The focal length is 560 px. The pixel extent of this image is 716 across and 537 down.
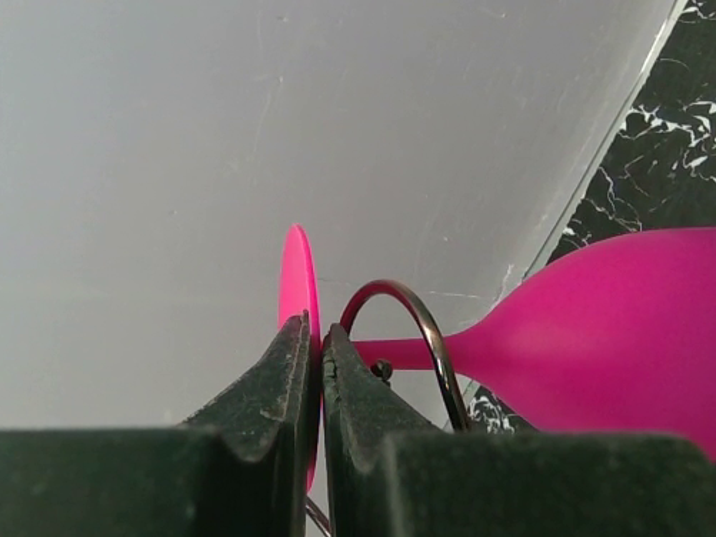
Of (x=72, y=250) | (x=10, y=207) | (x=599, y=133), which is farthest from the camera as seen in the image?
(x=599, y=133)

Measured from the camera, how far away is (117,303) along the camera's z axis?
1.504ft

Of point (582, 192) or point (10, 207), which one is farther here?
point (582, 192)

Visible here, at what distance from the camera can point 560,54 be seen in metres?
0.457

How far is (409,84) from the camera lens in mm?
432

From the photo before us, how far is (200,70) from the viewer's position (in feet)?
1.243

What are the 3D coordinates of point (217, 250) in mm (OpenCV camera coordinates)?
(-117, -15, 461)

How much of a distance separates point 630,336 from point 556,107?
37.5 cm

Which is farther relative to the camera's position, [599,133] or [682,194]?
[599,133]

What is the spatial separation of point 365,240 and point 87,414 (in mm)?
306

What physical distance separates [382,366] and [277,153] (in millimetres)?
308

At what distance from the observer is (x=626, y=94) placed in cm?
47.2

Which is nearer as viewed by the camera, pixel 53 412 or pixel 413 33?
pixel 413 33

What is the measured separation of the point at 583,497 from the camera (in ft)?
0.105

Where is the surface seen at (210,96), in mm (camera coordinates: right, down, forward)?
(-105, -122, 390)

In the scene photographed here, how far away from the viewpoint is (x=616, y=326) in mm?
156

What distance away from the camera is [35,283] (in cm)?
42.5

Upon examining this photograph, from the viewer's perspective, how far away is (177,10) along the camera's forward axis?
0.354 m

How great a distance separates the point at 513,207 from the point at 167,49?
0.331m

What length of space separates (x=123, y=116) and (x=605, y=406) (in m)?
0.352

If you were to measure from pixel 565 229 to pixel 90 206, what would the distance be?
0.407 meters

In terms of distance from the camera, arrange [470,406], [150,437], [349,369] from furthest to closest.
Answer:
[470,406]
[349,369]
[150,437]

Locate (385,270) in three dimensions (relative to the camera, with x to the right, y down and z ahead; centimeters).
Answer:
(2.5, 0.2, 52.8)
